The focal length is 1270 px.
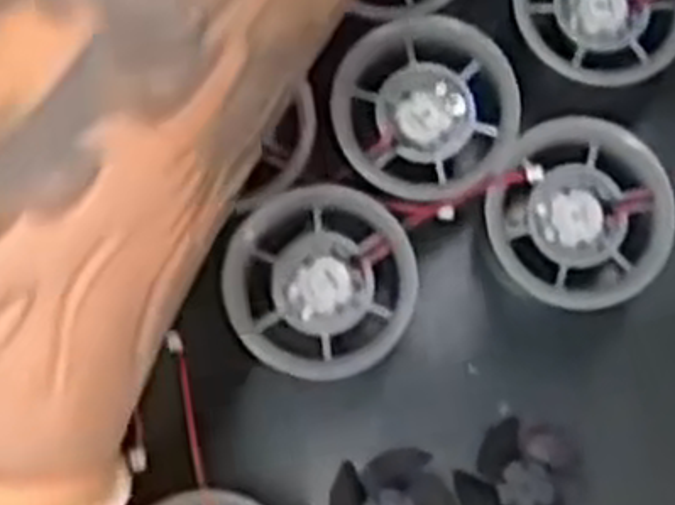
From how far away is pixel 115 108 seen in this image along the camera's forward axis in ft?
0.76

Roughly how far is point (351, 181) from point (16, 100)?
0.17 metres

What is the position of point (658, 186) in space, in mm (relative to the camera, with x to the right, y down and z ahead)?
(98, -20, 381)

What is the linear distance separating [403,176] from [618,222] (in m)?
0.07

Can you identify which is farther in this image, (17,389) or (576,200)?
(576,200)

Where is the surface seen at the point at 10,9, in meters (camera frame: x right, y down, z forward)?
(-0.057, -0.043, 0.229)

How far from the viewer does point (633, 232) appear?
0.38 meters

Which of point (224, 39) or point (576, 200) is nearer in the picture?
point (224, 39)

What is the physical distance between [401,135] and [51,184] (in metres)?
0.19

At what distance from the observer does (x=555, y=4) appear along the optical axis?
1.295 ft

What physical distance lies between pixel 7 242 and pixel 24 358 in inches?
0.83

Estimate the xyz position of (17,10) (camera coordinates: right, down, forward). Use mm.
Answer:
(-55, -42, 229)

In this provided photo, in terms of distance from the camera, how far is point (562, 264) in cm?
38.5

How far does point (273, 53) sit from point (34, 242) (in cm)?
5.6

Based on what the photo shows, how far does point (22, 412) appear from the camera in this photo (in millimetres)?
235

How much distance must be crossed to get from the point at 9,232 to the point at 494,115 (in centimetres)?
19.9

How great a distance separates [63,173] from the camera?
0.760 feet

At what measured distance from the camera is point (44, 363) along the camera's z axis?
23.5cm

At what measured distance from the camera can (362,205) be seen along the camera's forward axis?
387 millimetres

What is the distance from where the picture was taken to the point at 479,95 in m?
0.40
